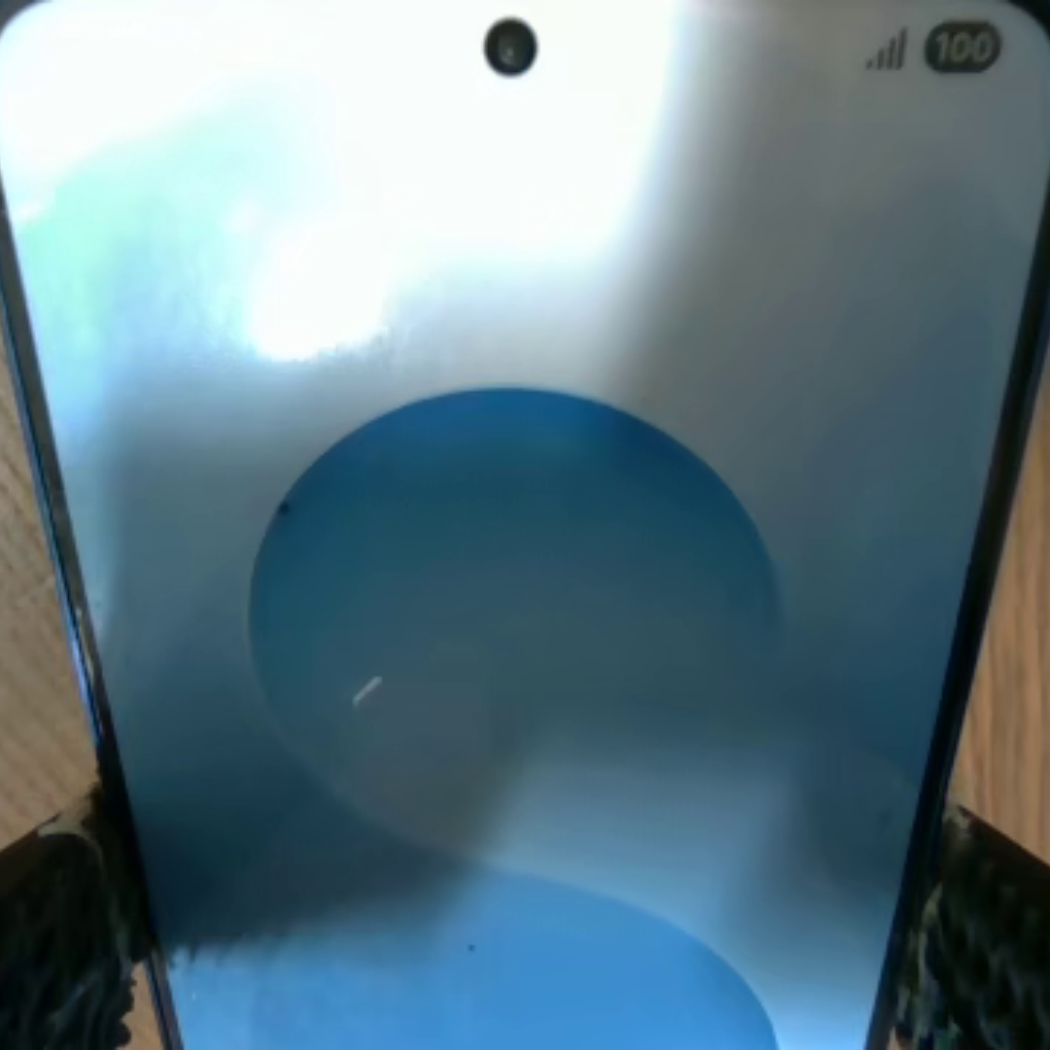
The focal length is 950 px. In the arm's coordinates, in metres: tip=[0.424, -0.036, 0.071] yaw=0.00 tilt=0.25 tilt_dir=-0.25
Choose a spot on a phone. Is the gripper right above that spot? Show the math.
Phone: pixel (526, 296)
Where the gripper would land: (521, 861)
Offset right in the image ≈ 0.001 m
Offset up in the image ≈ 0.057 m
Image right, in the arm's axes = (cos(yaw), sin(yaw)) = (cos(0.00), sin(0.00)) = (1.000, 0.000)
Image up, in the arm's axes = (-sin(yaw), cos(yaw)) = (0.000, 1.000)
Move = offset right × image right + offset up × image up = 0.001 × (1.000, 0.000) + 0.057 × (0.000, 1.000) = (0.001, 0.057) m
Target = tip + move = (0.424, -0.036) + (0.001, 0.057) = (0.425, 0.021) m
Distance to move = √(0.001² + 0.057²) = 0.057 m
Lined up (within 0.02 m)? 0.057 ≥ 0.02, so no
